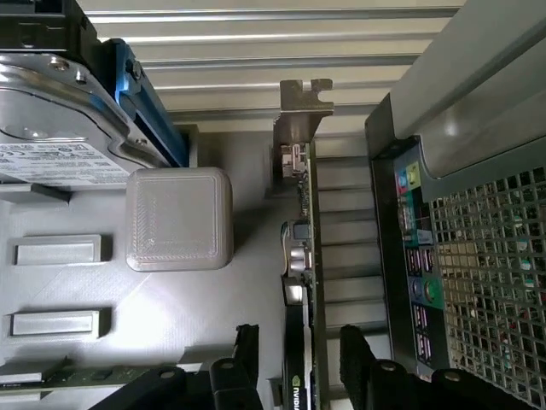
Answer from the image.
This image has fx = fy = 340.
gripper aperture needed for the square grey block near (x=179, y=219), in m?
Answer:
Maybe 0.029 meters.
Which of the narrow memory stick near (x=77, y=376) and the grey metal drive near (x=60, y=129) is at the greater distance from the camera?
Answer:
The narrow memory stick, by depth.
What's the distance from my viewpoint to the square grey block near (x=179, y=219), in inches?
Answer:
I'd estimate 3.6 inches.
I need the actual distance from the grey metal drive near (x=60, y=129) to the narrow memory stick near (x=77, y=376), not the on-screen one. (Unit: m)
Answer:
Straight line: 0.158 meters.
